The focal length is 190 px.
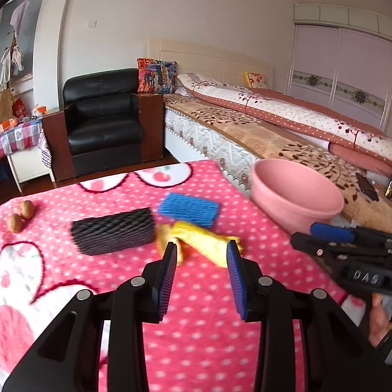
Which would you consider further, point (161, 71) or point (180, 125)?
point (161, 71)

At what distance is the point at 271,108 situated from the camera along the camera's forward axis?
2.567 ft

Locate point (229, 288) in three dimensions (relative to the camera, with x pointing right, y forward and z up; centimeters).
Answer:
(3.9, 20.0, -11.0)

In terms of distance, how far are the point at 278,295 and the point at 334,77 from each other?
3086mm

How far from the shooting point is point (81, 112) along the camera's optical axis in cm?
129.1

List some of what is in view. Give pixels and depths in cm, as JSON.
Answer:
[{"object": "bed", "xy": [291, 127], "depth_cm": 71.9}, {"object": "yellow wrapper", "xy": [200, 238], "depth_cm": 23.5}, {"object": "pink dotted blanket", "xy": [200, 331], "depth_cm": 15.4}]

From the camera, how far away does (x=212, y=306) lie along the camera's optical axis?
17.9 centimetres

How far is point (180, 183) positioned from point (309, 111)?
67.6 centimetres

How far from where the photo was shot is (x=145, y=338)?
0.466 feet

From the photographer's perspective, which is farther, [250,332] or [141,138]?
[141,138]

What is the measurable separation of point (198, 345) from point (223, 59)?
2.407m

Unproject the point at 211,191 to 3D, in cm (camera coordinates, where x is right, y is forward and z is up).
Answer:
(3.0, 35.5, 0.9)

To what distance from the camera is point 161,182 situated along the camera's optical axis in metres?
0.363

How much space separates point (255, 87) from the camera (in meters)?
1.961

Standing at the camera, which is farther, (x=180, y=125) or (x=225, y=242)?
(x=180, y=125)

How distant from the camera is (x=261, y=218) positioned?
29.0 centimetres

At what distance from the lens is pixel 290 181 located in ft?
1.501

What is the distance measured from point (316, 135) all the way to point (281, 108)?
0.222m
